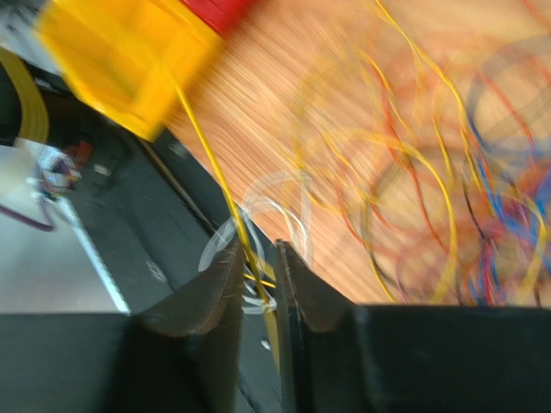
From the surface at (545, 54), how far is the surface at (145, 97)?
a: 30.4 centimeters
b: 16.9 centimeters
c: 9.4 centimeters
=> a: 30.4 centimeters
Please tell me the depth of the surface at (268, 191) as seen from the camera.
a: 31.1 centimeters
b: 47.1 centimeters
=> a: 31.1 centimeters
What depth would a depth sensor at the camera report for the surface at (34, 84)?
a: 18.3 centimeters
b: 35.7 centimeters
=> b: 35.7 centimeters
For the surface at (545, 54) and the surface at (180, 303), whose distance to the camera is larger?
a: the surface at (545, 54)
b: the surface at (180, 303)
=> a: the surface at (545, 54)
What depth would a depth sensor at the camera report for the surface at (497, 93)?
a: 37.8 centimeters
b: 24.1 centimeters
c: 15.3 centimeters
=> b: 24.1 centimeters
